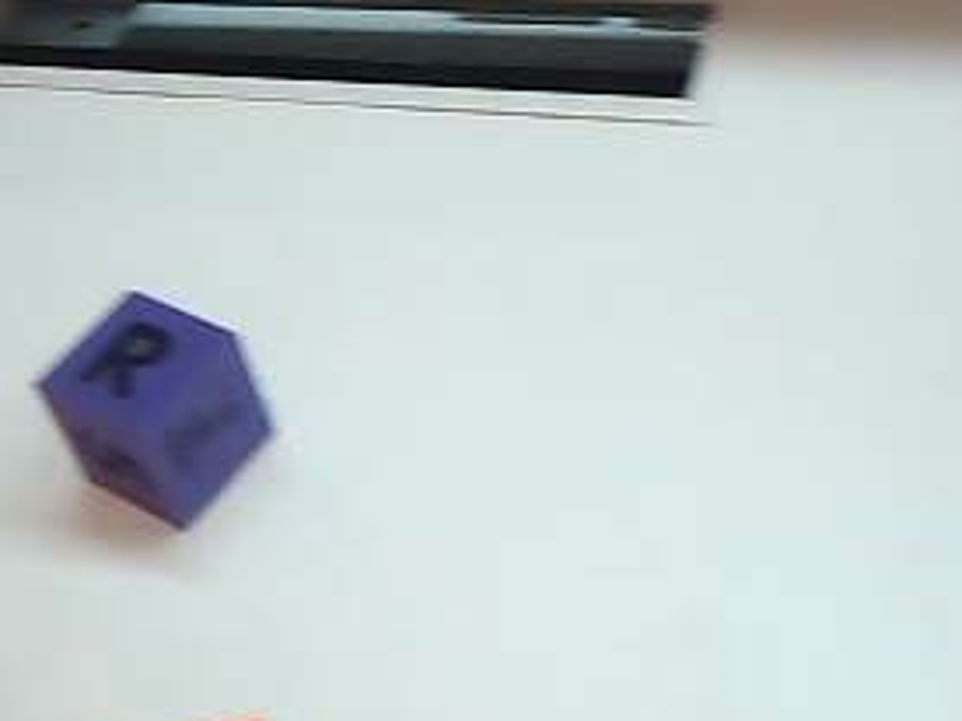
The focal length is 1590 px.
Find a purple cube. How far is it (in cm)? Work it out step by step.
Pixel: (159, 407)
Edges: (89, 334), (230, 475)
Size in pixels = sqrt((230 - 89)**2 + (475 - 334)**2) = 199 px
Real size ~ 6.7 cm
Depth = focal length * real size / size in pixels = 1590 * 6.7 / 199 = 53.5 cm
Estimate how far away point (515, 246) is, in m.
0.60
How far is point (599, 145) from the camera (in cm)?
63.3
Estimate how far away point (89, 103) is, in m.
0.72
